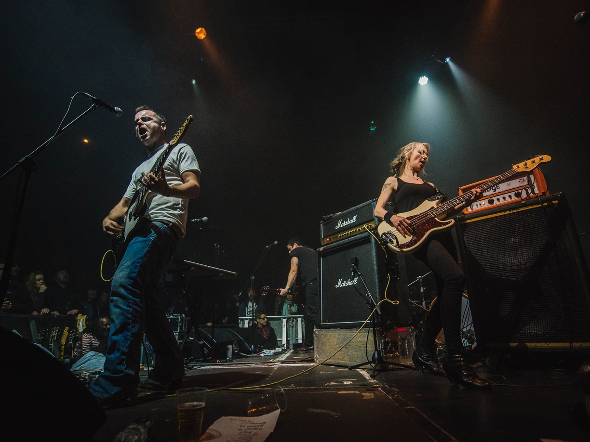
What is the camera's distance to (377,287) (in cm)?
344

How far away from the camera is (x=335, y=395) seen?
5.82 ft

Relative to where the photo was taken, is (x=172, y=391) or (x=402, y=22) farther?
(x=402, y=22)

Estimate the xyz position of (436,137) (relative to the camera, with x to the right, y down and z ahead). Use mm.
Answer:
(3886, -2270, 8130)

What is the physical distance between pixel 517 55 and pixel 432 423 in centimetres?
772

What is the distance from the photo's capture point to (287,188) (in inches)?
408

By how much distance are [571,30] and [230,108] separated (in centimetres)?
718

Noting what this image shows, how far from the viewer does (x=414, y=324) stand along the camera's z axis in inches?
137

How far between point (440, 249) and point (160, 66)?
6.82 m

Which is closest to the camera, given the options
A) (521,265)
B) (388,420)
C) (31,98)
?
(388,420)

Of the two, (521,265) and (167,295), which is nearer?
(521,265)

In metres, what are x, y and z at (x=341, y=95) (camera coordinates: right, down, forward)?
(1.20, -3.25, 7.77)

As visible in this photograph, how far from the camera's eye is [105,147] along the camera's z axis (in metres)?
8.12

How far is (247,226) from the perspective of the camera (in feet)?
39.5

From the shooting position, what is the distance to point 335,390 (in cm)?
194

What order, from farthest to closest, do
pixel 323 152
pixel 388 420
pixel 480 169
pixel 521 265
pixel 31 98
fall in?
pixel 323 152 → pixel 480 169 → pixel 31 98 → pixel 521 265 → pixel 388 420

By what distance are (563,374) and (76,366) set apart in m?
4.70

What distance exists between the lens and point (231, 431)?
3.60 feet

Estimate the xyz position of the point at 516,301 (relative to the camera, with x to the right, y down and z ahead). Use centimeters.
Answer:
(206, 75, 273)

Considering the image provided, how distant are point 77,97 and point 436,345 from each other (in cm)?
873

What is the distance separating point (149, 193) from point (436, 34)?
7340 millimetres

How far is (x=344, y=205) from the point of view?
34.2 feet

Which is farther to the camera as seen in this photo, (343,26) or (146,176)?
(343,26)
